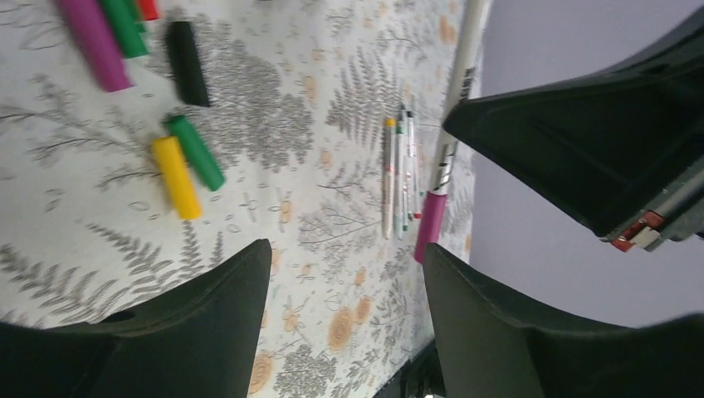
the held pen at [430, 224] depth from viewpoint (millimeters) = 183
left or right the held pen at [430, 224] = right
